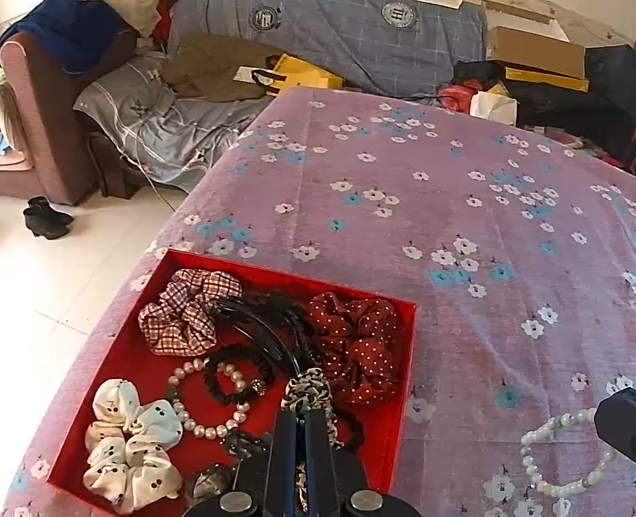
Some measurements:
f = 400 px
extra camera distance the spot at pixel x=622, y=137 compared to the spot at pixel x=625, y=418 - 101.6 centimeters
the spot at pixel x=546, y=245 distance from lens - 45.6 centimeters
depth at the spot at pixel x=34, y=197 - 170.8 centimeters
